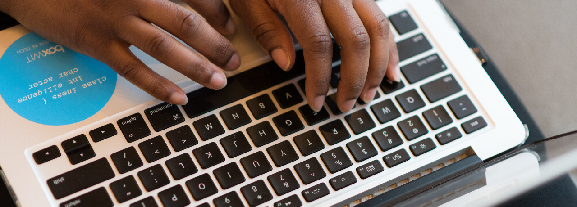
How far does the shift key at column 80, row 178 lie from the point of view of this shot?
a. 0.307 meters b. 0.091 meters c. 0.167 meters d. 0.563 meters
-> a.
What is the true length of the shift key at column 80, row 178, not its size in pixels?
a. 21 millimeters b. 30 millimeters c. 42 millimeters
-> c.
